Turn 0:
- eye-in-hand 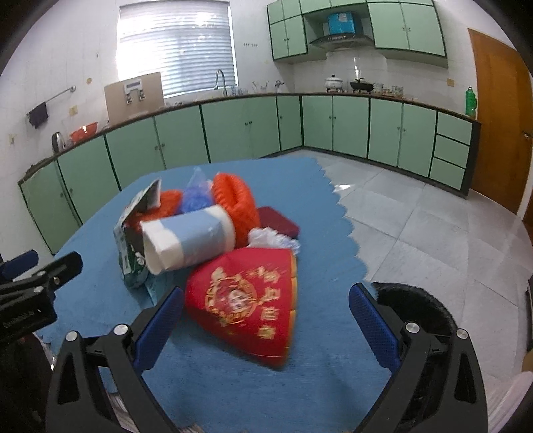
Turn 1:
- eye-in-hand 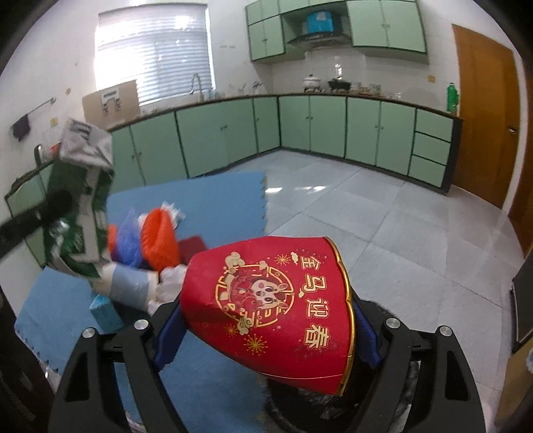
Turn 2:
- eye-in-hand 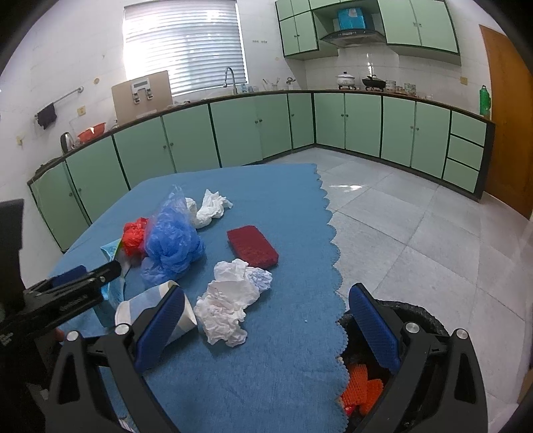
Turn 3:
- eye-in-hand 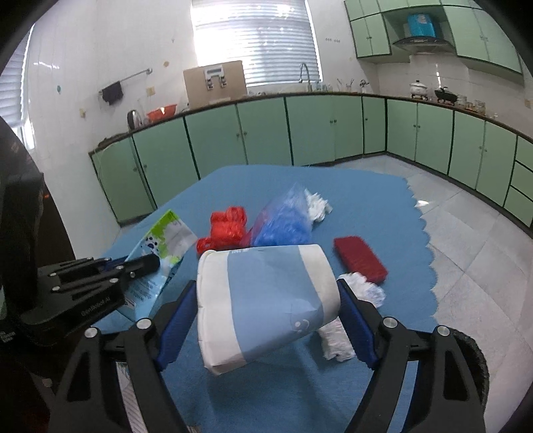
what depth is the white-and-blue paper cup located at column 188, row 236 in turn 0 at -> 14.6cm
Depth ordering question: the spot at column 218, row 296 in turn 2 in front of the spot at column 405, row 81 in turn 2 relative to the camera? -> yes
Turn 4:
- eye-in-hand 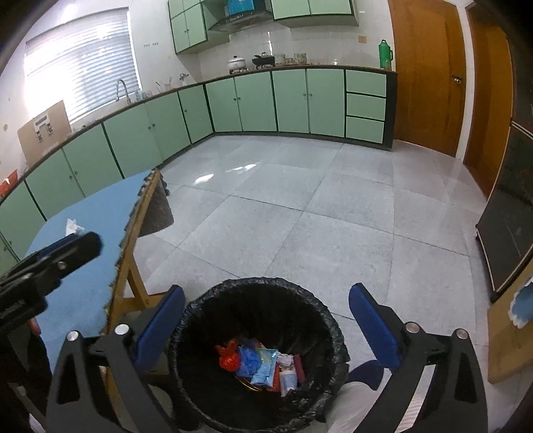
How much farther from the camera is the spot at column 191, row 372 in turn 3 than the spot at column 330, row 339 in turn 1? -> 7.6cm
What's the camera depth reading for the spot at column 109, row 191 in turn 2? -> 126.8cm
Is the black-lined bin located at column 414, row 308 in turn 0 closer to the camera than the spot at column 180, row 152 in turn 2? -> yes
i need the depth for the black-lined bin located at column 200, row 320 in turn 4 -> 40.3cm
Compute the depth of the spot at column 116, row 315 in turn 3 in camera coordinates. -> 21.2cm
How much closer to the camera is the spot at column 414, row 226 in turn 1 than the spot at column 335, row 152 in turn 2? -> 121.0cm
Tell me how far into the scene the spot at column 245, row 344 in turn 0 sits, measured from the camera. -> 13.2cm
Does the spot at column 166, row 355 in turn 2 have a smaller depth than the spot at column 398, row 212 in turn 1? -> yes
